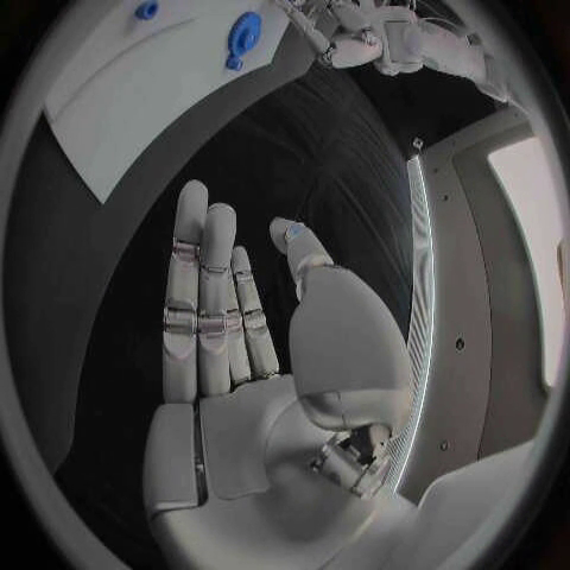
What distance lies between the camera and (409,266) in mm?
1624

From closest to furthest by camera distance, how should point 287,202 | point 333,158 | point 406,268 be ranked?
point 287,202
point 333,158
point 406,268

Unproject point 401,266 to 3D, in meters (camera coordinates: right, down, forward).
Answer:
(1.351, -0.158, 1.476)

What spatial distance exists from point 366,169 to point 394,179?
91.3 cm

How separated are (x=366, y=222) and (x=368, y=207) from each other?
0.149 m

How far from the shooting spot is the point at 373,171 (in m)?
1.296

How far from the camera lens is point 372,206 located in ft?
3.914

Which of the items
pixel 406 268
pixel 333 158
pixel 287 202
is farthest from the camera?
pixel 406 268

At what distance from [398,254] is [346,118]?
4.107 feet

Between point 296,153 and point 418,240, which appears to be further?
point 418,240

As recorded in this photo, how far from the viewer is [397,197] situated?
161.4 centimetres

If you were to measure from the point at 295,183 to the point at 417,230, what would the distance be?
2.305 m

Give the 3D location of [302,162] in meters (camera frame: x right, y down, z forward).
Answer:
(0.121, -0.559, 0.804)

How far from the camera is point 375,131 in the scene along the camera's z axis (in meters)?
1.549

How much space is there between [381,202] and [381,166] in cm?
50.0

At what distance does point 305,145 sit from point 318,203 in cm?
31.9

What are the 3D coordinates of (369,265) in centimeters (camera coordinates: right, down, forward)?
(66.9, -11.4, 108.7)

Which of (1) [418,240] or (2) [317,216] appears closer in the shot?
(2) [317,216]

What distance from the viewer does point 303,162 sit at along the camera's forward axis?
80.9 cm

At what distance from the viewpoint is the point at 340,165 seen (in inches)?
39.23

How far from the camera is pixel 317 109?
0.928m

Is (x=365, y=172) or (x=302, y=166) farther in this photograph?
(x=365, y=172)

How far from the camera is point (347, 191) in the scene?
3.318 ft
